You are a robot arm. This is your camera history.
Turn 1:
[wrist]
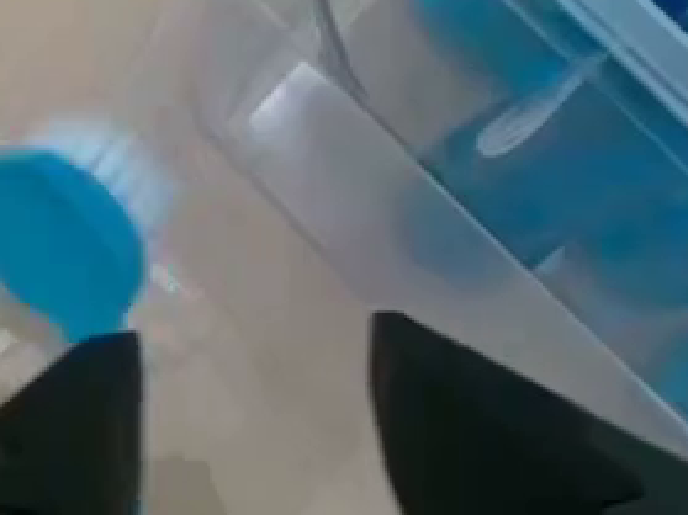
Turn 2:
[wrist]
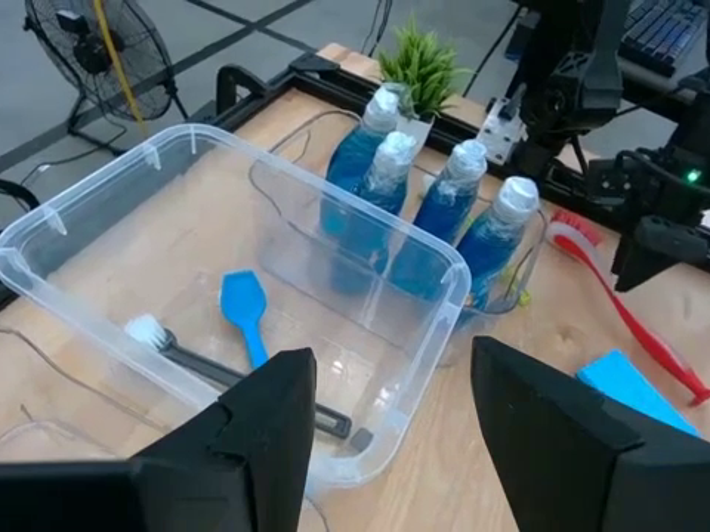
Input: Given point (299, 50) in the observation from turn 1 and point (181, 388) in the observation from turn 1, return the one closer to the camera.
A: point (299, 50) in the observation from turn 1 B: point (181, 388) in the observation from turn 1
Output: B
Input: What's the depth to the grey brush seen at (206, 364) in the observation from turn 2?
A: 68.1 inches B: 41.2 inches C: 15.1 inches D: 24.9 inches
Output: C
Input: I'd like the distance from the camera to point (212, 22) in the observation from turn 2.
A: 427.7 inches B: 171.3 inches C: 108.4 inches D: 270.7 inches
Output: C
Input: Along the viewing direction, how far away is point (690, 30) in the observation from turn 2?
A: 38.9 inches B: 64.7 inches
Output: A
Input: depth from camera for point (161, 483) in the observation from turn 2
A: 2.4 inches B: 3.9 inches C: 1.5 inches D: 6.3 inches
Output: C
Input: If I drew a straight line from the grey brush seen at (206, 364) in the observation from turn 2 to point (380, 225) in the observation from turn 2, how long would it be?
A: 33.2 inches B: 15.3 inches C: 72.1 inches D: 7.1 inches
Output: D
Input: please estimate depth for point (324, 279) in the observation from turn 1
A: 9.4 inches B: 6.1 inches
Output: A
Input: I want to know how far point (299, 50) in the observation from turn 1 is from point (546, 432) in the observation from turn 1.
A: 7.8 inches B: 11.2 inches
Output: A
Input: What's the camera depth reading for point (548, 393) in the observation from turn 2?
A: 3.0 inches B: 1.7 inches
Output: A
